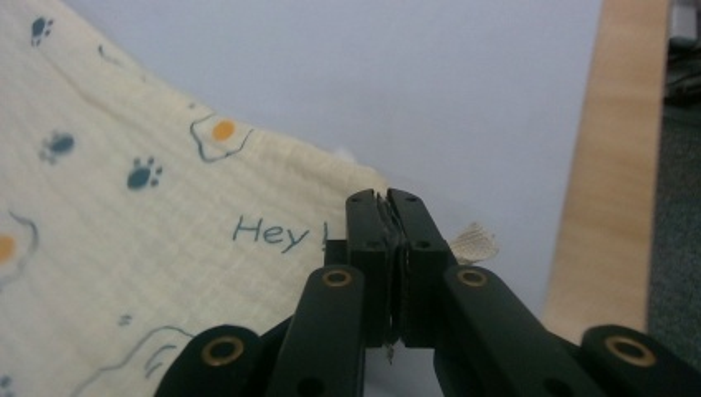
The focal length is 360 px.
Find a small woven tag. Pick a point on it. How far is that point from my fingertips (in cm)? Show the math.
Where the fingertips would meet: pixel (378, 219), depth: about 11.2 cm
Small woven tag: pixel (475, 242), depth: about 11.8 cm
Ahead = object depth - fingertip depth = 11.8 - 11.2 = 0.6 cm
Right of the fingertips: about 3.3 cm
Down from the fingertips: about 0.8 cm
Total distance = sqrt(ahead^2 + right^2 + down^2) = sqrt(0.6^2 + 3.3^2 + 0.8^2) = 3.4 cm
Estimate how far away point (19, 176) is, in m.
0.155
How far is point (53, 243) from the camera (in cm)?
13.1
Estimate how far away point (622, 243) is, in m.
0.139
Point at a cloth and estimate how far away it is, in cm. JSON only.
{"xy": [166, 205], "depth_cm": 13.8}
